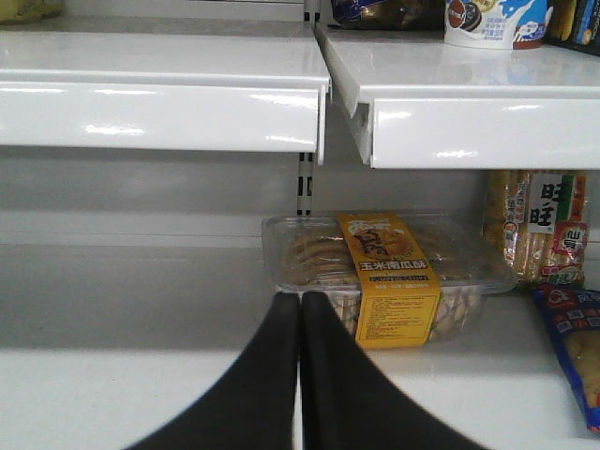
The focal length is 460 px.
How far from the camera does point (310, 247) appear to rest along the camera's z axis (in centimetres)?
48.4

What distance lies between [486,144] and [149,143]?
146mm

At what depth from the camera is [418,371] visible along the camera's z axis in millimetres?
445

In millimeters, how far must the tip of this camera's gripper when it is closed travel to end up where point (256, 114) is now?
116

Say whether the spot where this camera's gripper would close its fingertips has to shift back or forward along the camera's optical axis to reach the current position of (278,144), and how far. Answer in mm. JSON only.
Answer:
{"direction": "forward", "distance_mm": 91}

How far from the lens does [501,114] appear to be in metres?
0.190

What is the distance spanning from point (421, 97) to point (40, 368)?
435 mm

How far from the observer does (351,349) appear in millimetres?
87

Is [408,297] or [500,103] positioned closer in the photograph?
[500,103]

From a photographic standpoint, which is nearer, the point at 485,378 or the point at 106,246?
the point at 485,378

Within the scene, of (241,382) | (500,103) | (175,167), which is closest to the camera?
(241,382)

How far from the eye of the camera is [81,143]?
211 millimetres

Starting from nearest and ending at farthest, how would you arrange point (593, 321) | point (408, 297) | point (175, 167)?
point (408, 297)
point (593, 321)
point (175, 167)

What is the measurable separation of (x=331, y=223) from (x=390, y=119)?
1.129 ft

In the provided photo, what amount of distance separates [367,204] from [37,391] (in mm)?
420

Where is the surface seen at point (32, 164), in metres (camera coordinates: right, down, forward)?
(-0.342, -0.057, 0.599)

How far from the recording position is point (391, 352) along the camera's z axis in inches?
18.34

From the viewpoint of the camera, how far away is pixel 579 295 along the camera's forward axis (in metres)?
0.508

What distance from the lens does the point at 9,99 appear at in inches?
8.12

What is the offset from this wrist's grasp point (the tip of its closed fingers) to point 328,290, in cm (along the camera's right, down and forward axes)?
(2.6, 4.3, 29.7)

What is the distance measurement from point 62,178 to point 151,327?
0.249 meters

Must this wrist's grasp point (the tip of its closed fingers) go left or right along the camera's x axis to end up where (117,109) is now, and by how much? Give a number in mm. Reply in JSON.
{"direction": "left", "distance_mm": 81}

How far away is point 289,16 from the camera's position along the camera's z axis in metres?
0.530

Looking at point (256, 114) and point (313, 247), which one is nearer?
point (256, 114)

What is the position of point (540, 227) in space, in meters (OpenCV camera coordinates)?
(0.281, 0.022, 0.543)

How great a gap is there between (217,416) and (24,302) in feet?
1.843

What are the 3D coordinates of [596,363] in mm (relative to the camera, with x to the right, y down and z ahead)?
(264, 137, 413)
